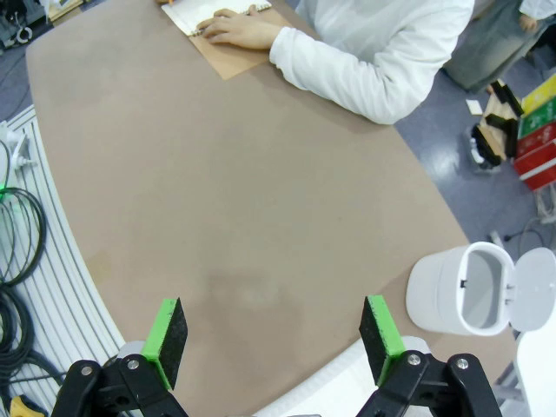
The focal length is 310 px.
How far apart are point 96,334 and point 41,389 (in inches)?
8.52

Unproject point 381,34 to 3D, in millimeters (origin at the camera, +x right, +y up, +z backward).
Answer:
(200, 358, -522)

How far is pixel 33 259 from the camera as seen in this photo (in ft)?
1.730

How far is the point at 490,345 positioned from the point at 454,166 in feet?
4.618

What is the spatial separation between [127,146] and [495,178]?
202.3 centimetres

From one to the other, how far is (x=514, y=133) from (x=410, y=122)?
2.807ft

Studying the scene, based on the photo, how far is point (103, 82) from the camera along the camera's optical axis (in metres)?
0.504

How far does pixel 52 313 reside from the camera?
516mm

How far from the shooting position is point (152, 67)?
0.525 m

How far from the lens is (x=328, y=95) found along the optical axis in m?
0.532

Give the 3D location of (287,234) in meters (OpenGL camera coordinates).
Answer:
(0.014, -0.025, -0.487)

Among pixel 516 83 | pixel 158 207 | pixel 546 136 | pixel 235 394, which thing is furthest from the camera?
pixel 516 83

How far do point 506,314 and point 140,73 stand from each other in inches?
29.41

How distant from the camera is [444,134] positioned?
167.8cm

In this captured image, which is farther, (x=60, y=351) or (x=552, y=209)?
(x=552, y=209)

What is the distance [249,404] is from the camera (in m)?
0.416

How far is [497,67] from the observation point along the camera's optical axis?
4.931ft

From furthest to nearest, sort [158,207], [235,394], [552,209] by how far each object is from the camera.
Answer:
[552,209]
[158,207]
[235,394]

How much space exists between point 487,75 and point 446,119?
0.473 metres

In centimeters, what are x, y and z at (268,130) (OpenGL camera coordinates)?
(-1.9, 14.8, -52.4)

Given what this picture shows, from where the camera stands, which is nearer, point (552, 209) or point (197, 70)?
point (197, 70)

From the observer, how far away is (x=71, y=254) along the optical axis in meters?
0.552

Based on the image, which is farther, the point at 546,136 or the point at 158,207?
the point at 546,136
